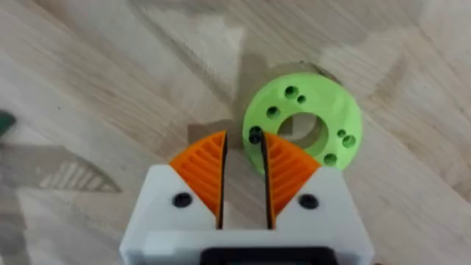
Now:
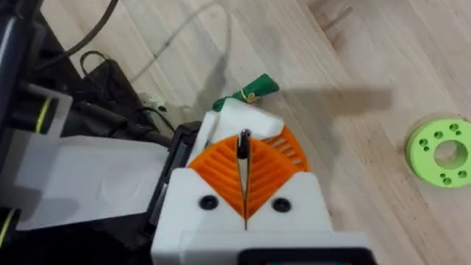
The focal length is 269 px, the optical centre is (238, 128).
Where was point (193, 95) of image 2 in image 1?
out of view
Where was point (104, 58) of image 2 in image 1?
out of view
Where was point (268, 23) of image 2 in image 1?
out of view
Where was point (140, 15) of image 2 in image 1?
out of view
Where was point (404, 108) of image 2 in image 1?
[216, 80]
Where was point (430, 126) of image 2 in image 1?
[255, 102]
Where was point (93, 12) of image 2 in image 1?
out of view
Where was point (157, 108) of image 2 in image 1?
out of view
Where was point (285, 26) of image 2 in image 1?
out of view
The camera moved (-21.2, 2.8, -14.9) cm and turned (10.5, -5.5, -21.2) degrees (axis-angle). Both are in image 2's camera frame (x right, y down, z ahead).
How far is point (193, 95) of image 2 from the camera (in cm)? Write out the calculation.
Same point in image 1: out of view, so can't triangulate
Estimated depth ≈ 41.6 cm
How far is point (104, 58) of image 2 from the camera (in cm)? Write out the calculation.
Same point in image 1: out of view, so can't triangulate
Estimated depth ≈ 43.7 cm
